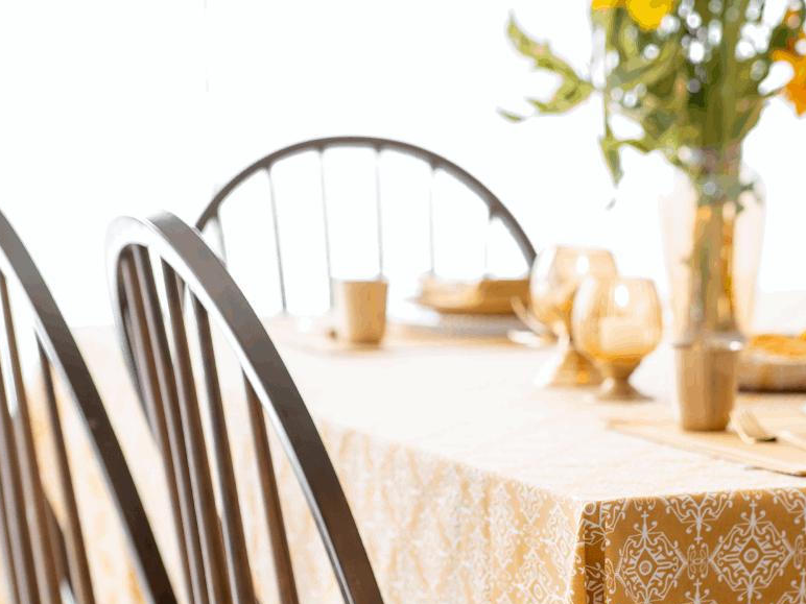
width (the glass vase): 0.12 m.
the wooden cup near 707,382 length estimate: 0.10 m.
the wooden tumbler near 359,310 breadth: 0.07 m.
